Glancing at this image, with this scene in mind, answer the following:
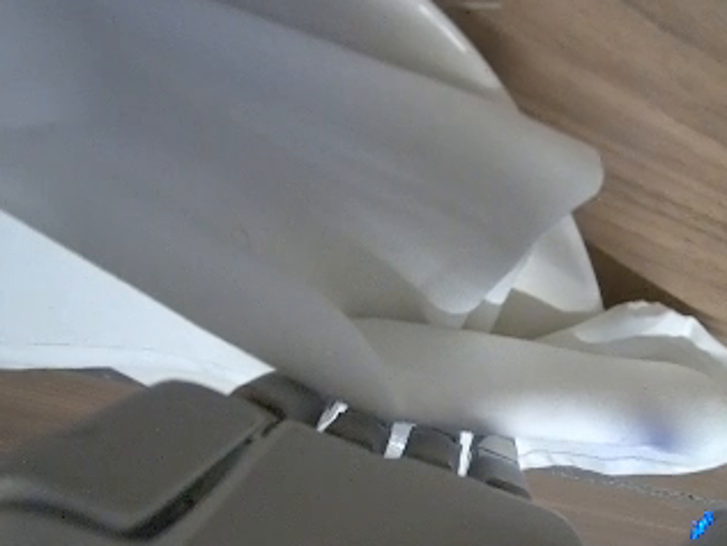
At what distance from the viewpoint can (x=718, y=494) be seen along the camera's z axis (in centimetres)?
34.2

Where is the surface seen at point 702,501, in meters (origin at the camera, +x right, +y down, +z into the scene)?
(0.279, 0.172, 0.362)

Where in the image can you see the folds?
(509, 383)

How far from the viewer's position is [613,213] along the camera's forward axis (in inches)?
5.41

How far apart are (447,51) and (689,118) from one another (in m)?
0.060

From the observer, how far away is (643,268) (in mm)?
155

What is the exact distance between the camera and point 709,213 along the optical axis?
131 millimetres

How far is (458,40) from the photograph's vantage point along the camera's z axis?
0.335ft

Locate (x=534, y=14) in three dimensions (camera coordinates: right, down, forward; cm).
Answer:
(3.5, -4.7, 10.3)

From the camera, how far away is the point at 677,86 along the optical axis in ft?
0.349

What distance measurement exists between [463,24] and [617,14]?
30mm

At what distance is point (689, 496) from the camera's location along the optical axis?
35.7 centimetres

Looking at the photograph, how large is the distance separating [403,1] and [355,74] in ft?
0.049

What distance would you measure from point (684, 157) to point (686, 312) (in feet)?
0.236

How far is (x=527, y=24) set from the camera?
105 millimetres

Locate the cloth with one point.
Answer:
[245,157]
